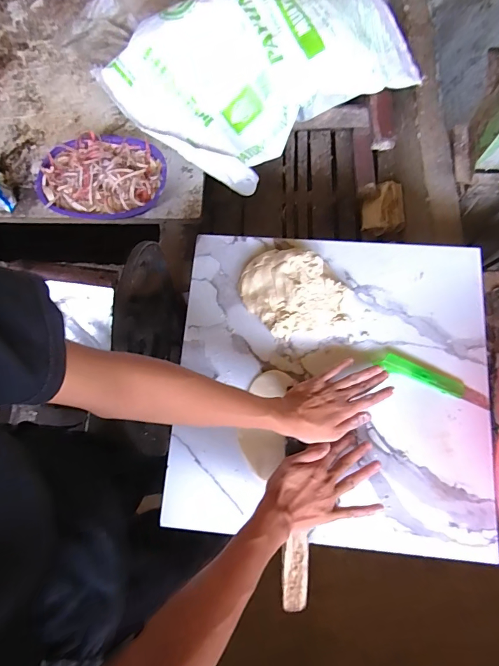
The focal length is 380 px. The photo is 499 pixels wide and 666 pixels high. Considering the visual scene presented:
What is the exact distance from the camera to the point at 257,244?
0.683m

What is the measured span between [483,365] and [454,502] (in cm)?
21.8

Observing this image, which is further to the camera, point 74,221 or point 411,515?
point 74,221

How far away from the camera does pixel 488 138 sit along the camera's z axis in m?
0.859

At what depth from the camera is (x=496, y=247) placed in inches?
43.77

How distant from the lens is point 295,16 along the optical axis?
0.863 meters

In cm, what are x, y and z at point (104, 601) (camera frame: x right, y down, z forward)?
(-18.6, 34.7, 46.3)

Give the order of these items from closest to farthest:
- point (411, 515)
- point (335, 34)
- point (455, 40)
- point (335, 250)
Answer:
point (411, 515) → point (335, 250) → point (335, 34) → point (455, 40)

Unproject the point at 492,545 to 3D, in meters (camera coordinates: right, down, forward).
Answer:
(0.354, 0.313, 0.543)

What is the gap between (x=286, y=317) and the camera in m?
0.616

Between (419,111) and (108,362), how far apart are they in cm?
107.5

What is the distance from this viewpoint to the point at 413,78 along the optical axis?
1002mm

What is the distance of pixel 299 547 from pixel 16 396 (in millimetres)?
430

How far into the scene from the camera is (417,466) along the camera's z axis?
1.886 feet

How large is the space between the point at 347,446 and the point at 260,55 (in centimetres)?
83.8

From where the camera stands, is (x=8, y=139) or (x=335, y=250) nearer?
(x=335, y=250)

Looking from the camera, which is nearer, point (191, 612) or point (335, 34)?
point (191, 612)

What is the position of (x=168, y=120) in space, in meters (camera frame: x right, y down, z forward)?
(-0.195, -0.501, 0.932)

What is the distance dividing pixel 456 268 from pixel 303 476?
1.433 ft

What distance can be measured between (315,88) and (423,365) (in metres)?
0.680

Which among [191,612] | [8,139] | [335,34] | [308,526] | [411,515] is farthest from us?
[8,139]

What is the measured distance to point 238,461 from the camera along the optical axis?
0.583 meters

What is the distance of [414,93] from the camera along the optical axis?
105.4 cm
